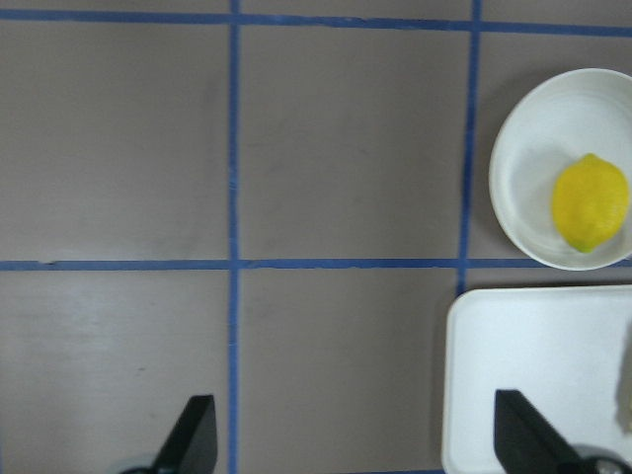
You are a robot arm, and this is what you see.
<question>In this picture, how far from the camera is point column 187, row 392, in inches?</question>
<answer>Roughly 19.0 inches</answer>
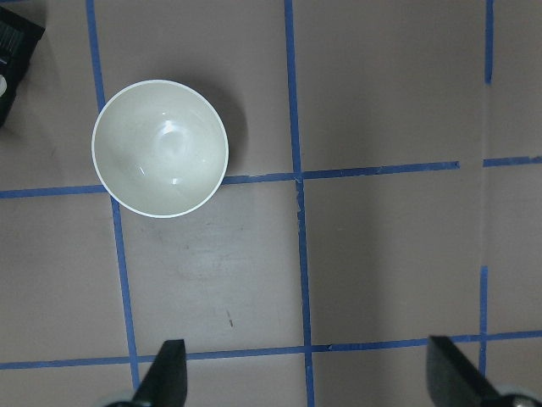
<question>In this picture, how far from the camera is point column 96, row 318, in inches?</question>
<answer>Roughly 20.9 inches</answer>
